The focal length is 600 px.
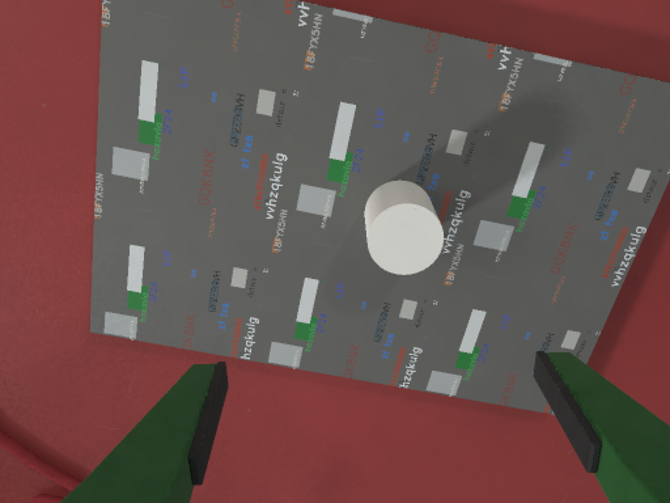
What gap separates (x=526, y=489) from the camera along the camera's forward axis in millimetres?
292

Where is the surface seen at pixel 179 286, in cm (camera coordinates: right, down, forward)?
(-6.2, 1.4, 24.1)

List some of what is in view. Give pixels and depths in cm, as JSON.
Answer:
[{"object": "book", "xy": [295, 161], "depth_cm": 22.1}, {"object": "cylinder", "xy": [402, 228], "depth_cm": 20.1}]

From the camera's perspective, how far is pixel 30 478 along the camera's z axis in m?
0.293

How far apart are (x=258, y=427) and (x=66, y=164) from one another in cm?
14.3

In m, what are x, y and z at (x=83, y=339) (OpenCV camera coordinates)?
(-0.111, 0.039, 0.262)

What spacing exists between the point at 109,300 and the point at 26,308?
4.2 cm

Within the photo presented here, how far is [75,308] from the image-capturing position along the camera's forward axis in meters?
0.256

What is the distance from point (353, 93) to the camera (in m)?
0.211

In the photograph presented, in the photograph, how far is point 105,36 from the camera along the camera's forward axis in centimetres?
20.5

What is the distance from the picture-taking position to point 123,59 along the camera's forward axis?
8.18 inches

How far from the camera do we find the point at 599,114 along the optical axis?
0.699 ft

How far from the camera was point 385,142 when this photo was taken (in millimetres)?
218

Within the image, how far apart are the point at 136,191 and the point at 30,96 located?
2.01 inches
